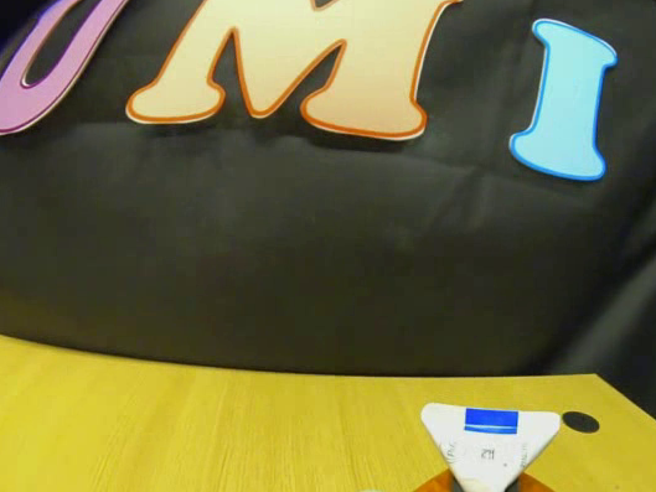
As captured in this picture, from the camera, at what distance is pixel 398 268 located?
515 millimetres

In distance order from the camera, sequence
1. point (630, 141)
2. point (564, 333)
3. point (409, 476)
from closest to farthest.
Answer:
point (409, 476) < point (630, 141) < point (564, 333)

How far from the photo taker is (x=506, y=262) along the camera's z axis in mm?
533

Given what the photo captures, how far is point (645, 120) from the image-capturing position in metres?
0.50

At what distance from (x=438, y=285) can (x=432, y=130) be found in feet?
0.78

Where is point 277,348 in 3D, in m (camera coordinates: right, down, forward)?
(-0.074, 0.149, 0.518)

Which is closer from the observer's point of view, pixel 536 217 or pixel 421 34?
pixel 421 34

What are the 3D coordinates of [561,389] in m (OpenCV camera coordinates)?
(0.351, 0.253, 0.496)

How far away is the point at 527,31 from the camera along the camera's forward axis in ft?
1.51

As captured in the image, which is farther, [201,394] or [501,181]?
[501,181]

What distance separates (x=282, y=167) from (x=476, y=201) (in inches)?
10.24

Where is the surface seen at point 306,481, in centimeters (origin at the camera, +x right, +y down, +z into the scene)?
(-4.1, 24.0, 31.6)

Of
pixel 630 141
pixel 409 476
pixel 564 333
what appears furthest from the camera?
pixel 564 333

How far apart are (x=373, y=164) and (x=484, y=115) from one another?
0.17 m

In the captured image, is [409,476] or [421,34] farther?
[421,34]

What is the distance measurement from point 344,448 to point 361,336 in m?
0.19

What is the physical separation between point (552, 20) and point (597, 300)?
56.2cm

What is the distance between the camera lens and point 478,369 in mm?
574

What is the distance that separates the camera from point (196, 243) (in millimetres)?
472

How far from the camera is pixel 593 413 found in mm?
416

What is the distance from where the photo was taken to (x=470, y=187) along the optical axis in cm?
50.1

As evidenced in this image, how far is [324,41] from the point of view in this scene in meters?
0.43

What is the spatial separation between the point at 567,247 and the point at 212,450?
23.11 inches
